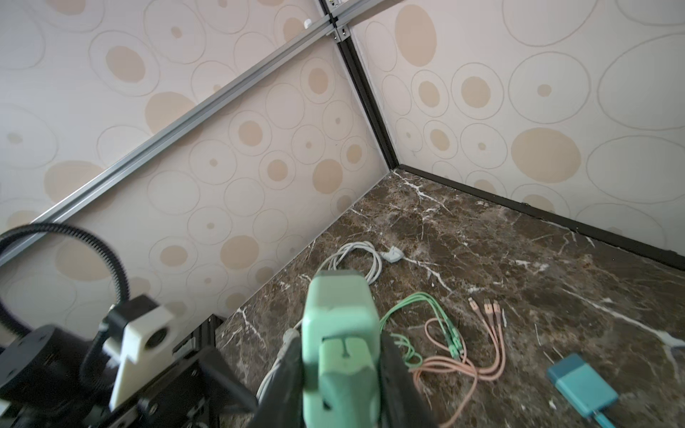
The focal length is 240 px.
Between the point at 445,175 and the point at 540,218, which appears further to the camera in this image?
the point at 445,175

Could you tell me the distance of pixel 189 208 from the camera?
60.0 centimetres

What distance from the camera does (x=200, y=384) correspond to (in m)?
0.257

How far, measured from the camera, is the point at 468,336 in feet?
1.231

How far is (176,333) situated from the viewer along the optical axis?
0.738 feet

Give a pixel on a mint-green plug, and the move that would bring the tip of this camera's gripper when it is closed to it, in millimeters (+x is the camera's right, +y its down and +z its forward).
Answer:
[341, 334], offset (1, -13, -17)

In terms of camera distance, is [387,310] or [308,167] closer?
[387,310]

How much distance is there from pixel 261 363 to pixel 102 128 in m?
0.558

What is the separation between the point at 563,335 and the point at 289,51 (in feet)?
2.324

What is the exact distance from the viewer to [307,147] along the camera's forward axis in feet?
2.271

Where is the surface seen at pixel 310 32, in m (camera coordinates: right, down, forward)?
(-0.076, -0.402, 0.574)

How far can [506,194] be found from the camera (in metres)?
0.530

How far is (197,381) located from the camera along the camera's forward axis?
9.97 inches

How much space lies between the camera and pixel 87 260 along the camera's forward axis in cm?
53.6

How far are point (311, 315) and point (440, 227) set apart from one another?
0.516 meters

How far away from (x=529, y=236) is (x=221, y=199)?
686 mm

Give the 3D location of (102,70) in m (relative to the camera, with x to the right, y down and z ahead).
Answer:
(-0.453, -0.250, 0.453)

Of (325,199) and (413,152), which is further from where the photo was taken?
(325,199)
